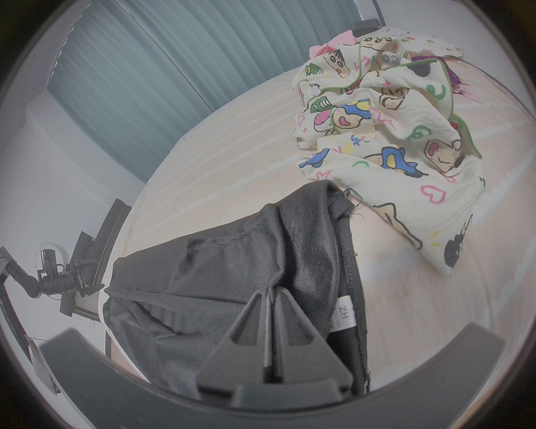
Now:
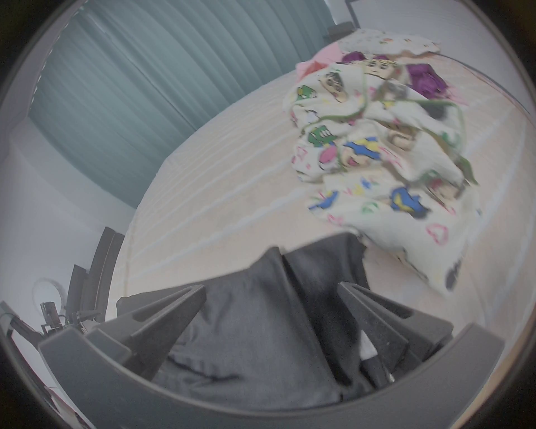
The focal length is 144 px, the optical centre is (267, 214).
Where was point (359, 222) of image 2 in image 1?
[346, 175]
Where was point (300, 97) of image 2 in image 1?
[308, 75]
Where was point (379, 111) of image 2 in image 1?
[373, 78]
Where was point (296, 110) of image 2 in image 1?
[302, 85]
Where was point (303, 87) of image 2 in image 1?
[310, 65]
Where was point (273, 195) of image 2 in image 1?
[271, 161]
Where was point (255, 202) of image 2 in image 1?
[254, 167]
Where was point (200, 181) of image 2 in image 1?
[209, 152]
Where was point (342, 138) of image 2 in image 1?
[338, 105]
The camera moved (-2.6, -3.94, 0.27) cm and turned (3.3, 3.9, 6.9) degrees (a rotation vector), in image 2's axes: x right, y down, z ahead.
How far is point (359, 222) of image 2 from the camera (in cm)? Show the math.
In image 1: (346, 175)
Lens distortion: too large to triangulate
Depth by eye ≈ 11.2 cm
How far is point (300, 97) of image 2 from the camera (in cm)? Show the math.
In image 1: (308, 75)
Lens distortion: too large to triangulate
Depth by eye ≈ 19.4 cm
